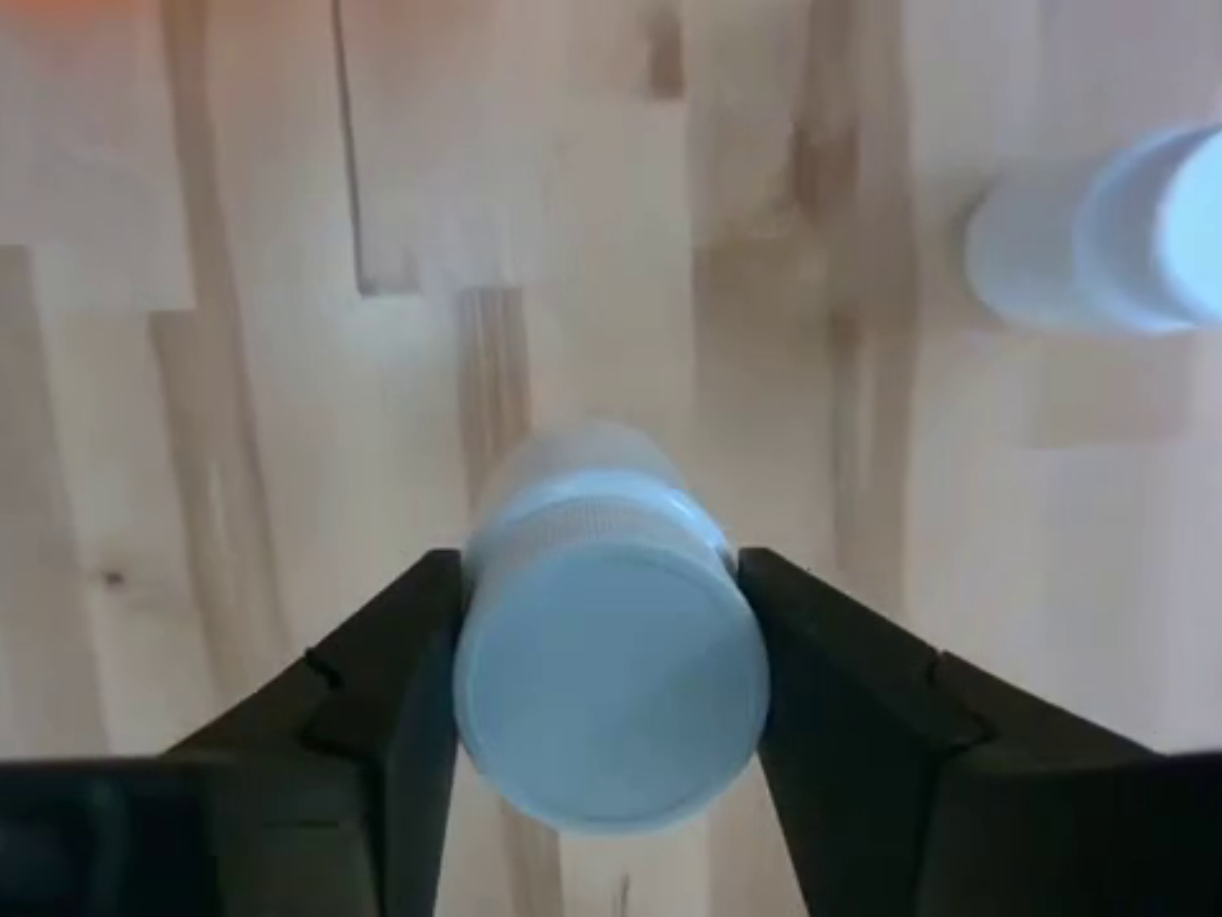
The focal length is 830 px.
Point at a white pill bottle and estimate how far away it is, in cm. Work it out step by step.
Location: (607, 648)
Opposite edges: (462, 629), (759, 629)
Apparent span = 759 - 462 = 297 px
Actual span: about 3.1 cm
Distance = focal length * actual span / apparent span = 830 * 3.1 / 297 = 8.7 cm
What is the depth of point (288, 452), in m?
0.226
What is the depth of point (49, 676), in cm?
23.9
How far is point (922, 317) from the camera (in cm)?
21.6
